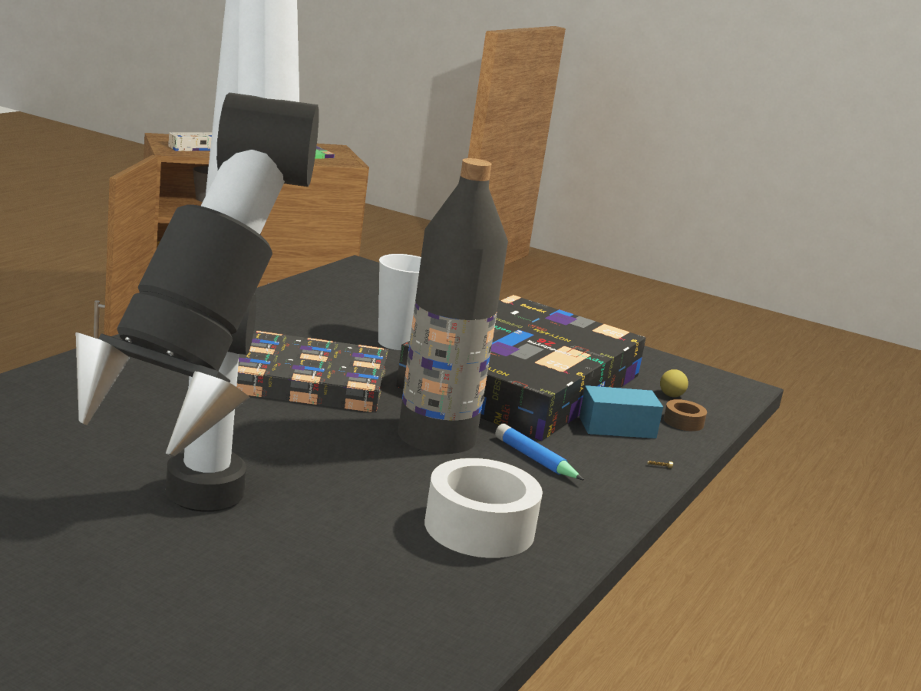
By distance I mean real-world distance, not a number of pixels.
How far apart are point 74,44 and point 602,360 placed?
17.241ft

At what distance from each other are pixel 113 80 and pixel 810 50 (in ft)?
11.026

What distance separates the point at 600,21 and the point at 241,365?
3.832m

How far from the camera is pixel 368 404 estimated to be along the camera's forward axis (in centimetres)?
138.4

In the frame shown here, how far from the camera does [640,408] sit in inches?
55.53

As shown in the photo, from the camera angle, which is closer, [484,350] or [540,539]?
[540,539]

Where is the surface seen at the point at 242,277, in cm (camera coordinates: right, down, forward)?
(-14.1, -4.4, 78.7)

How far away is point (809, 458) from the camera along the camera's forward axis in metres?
3.595

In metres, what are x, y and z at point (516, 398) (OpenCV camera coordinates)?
(0.064, 0.060, 1.381)

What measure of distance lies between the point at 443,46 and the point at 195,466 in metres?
4.320

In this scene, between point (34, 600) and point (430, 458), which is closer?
point (34, 600)

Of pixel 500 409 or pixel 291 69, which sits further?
pixel 500 409

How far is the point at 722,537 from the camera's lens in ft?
10.051

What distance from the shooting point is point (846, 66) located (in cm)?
453.9

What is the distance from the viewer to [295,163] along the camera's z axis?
813 millimetres

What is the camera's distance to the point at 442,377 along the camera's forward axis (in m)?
1.281

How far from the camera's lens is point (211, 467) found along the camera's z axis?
112.8 cm
